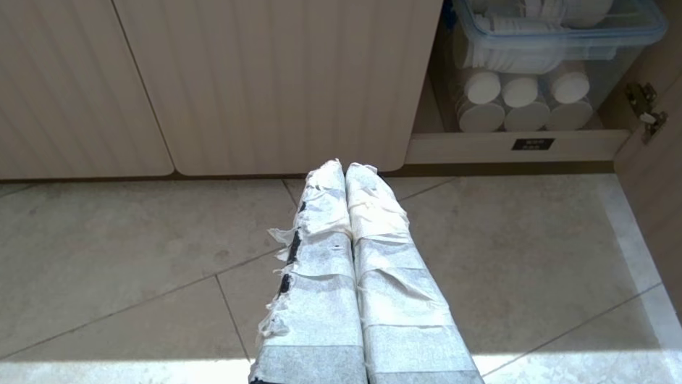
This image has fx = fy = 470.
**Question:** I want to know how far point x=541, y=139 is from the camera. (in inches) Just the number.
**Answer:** 35.2

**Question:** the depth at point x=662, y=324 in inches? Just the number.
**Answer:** 31.5

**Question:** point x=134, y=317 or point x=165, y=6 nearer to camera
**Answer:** point x=165, y=6

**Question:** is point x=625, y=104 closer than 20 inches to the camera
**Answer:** no

